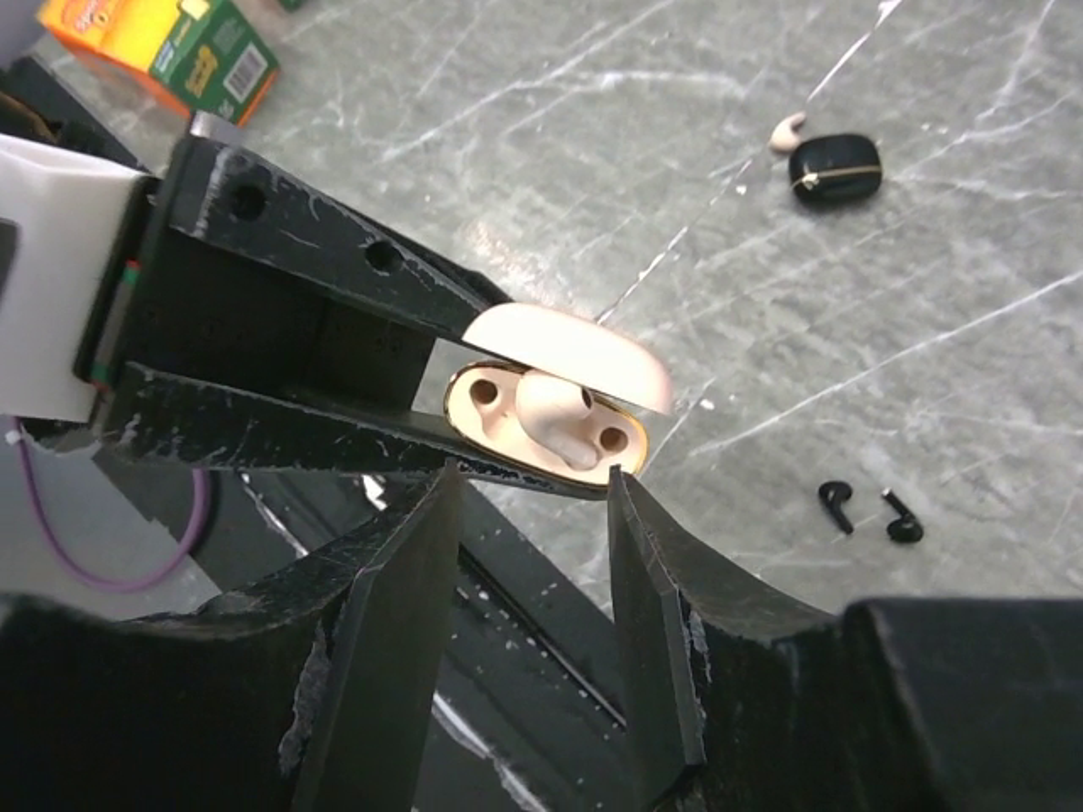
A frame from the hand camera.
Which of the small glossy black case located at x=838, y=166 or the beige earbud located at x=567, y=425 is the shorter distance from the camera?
beige earbud
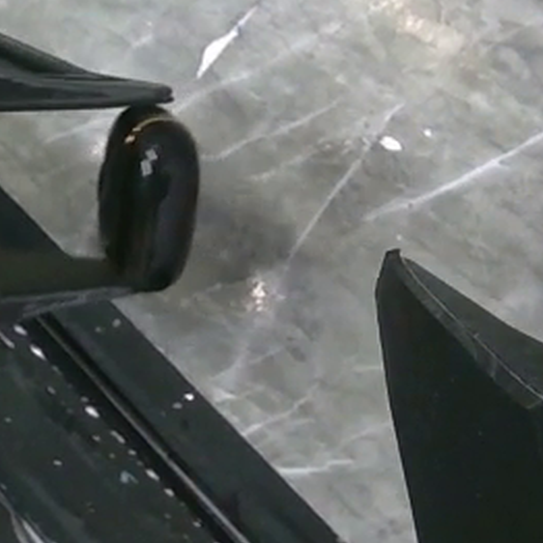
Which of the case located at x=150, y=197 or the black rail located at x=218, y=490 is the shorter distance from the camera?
case
